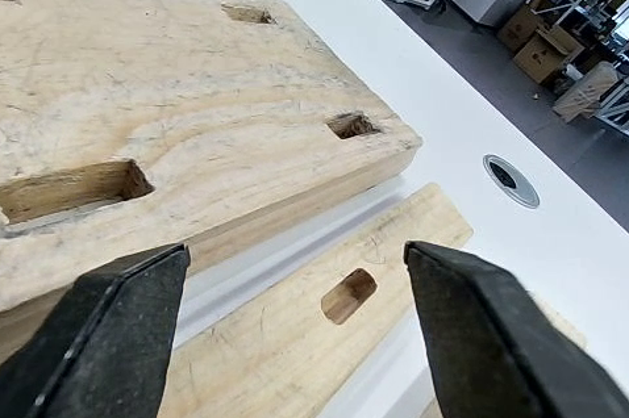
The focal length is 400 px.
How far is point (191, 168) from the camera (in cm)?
12.7
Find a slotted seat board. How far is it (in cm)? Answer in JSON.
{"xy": [121, 101], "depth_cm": 13.0}
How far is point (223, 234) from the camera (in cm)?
12.7
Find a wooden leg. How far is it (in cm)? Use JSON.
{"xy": [266, 370], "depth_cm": 10.9}
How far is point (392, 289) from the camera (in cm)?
14.8
